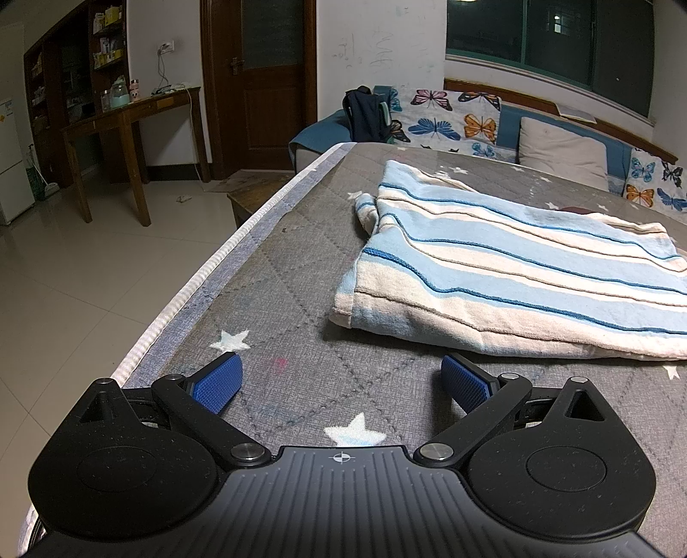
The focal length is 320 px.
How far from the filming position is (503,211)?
26.6 centimetres

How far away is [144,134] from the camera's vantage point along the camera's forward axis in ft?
7.275

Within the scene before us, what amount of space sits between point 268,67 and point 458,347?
253.9cm

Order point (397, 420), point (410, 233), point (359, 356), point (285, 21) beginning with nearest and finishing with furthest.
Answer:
point (397, 420) < point (359, 356) < point (410, 233) < point (285, 21)

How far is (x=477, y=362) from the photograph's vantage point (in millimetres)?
164

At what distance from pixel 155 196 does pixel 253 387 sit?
2.618 m

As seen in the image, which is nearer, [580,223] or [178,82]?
[580,223]

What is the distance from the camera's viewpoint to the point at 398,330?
0.165 meters

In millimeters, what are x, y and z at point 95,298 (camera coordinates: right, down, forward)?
(-1222, 72, 1262)

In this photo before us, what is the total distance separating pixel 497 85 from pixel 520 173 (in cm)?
219.2

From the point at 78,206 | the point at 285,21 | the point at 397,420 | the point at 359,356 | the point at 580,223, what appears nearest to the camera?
the point at 397,420

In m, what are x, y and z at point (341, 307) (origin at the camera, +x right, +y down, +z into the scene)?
(0.000, 0.012, 0.166)

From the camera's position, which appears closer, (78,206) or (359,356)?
(359,356)

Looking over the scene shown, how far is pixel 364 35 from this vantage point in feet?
5.111

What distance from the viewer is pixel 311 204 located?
1.064 ft

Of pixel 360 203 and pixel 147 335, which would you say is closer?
pixel 147 335

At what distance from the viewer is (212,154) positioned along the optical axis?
225.1 centimetres

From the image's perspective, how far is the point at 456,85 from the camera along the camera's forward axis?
67.05 inches

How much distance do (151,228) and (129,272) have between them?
1.570 feet

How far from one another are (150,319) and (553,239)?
1370mm

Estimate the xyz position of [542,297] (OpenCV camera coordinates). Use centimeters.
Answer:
(13.2, 0.9, 18.0)

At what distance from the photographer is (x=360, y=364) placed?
0.168m

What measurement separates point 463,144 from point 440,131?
0.457 feet
